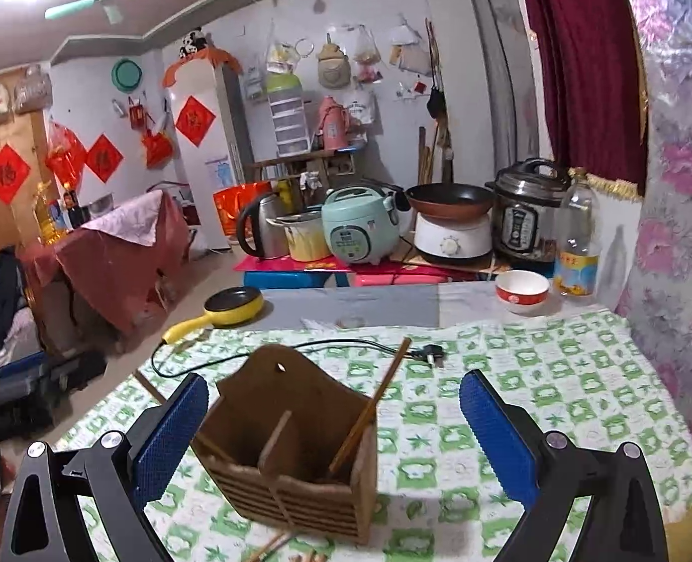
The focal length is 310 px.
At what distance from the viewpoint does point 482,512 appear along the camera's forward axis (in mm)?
222

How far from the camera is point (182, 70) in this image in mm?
1796

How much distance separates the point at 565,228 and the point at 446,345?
37.8 cm

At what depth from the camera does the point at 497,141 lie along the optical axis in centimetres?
178.6

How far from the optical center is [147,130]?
2.226 metres

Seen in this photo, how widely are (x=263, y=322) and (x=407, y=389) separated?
1.262ft

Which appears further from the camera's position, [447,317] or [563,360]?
[447,317]

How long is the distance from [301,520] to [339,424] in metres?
0.107

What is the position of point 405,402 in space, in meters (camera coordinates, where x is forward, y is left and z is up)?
(0.397, -0.082, -0.166)

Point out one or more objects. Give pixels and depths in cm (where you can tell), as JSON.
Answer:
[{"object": "green-checked tablecloth", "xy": [560, 383], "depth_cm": 35.6}, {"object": "yellow electric pan", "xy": [233, 308], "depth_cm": 68.1}, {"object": "red-and-white bowl", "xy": [522, 290], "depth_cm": 55.3}, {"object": "black power cord", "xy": [333, 342]}, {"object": "floral wall", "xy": [686, 267]}, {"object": "plastic bottle", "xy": [580, 237], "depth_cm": 51.3}]

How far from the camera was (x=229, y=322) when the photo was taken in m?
0.670

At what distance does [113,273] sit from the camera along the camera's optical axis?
4.216 feet

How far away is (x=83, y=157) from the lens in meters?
1.648

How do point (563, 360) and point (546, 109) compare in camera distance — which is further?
point (546, 109)

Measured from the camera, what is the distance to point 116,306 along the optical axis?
132.8 cm

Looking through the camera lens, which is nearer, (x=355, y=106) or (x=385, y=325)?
(x=385, y=325)

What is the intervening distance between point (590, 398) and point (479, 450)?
0.194 m

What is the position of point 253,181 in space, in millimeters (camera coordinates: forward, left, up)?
(2389, 763, 827)
